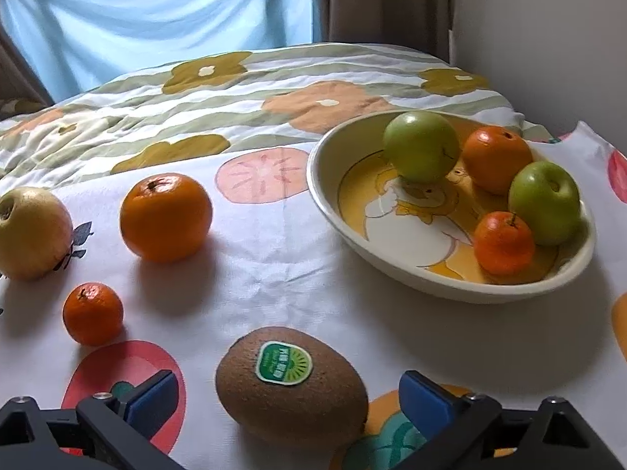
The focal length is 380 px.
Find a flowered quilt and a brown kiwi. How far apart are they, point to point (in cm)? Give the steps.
Flowered quilt: at (246, 99), depth ≈ 81.1 cm
Brown kiwi: at (324, 411), depth ≈ 13.3 cm
Offset in the image plane ≈ 50.2 cm
Depth offset = 81.1 − 13.3 = 67.8 cm
Distance = √(offset in the image plane² + depth offset²) = √(50.2² + 67.8²) = 84.4 cm
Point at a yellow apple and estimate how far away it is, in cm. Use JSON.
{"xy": [29, 225], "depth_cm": 20.9}
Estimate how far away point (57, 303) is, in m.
0.220
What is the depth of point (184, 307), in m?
0.209
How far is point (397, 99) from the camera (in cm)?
76.6
